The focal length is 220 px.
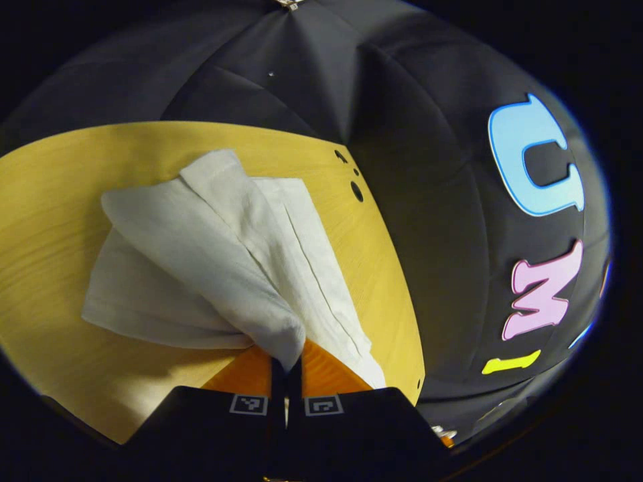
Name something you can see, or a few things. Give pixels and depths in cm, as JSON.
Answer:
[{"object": "trousers", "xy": [208, 261], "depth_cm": 10.8}, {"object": "cuff", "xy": [268, 338], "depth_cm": 10.5}]

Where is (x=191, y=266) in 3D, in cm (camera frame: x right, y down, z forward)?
(-6.9, 1.5, 9.9)

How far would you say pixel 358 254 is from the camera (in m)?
0.356

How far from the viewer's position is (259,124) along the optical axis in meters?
0.502

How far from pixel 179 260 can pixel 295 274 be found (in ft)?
0.316

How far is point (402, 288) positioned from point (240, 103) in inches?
28.83

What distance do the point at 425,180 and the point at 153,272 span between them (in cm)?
55.6

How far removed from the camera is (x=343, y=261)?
0.301 m

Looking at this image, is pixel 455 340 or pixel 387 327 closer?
pixel 387 327

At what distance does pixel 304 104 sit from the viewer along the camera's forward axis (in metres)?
0.488

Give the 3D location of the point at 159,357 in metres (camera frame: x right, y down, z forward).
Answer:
(-0.085, 0.074, 0.075)

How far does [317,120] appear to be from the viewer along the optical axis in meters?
0.540

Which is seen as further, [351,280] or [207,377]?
[351,280]

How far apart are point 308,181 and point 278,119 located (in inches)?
15.32

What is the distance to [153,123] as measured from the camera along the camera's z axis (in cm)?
10.6

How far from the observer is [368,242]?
42.4 centimetres

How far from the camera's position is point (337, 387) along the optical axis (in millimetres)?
68

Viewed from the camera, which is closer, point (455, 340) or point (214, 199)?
point (214, 199)
